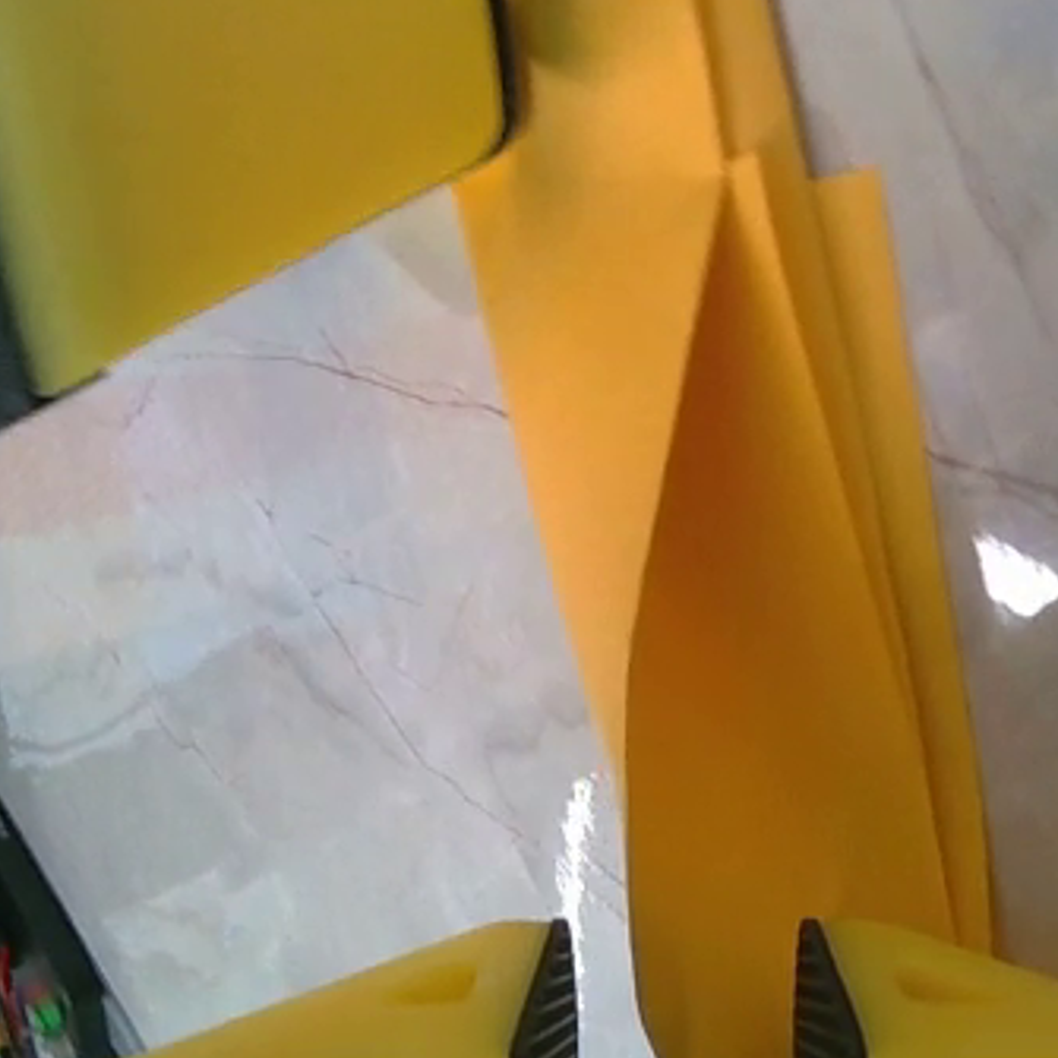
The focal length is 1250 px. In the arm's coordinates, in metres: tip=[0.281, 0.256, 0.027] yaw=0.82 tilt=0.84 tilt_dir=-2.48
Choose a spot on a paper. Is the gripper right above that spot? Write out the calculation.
Paper: pixel (743, 576)
Spot straight below the gripper: (782, 922)
Offset right in the picture ≈ -0.005 m
Offset up in the picture ≈ 0.028 m
Picture right, in the arm's axes = (cos(yaw), sin(yaw)) = (cos(0.82), sin(0.82)) = (0.682, 0.731)
Picture up, in the arm's axes = (-sin(yaw), cos(yaw)) = (-0.731, 0.682)
Move = offset right · picture right + offset up · picture up = -0.005 · (0.682, 0.731) + 0.028 · (-0.731, 0.682) = (-0.024, 0.015) m
New position = tip + move = (0.281, 0.256) + (-0.024, 0.015) = (0.257, 0.271) m
Distance to move = √((-0.024)² + 0.015²) = 0.028 m
Lined up (within 0.02 m)? 0.028 ≥ 0.02, so no
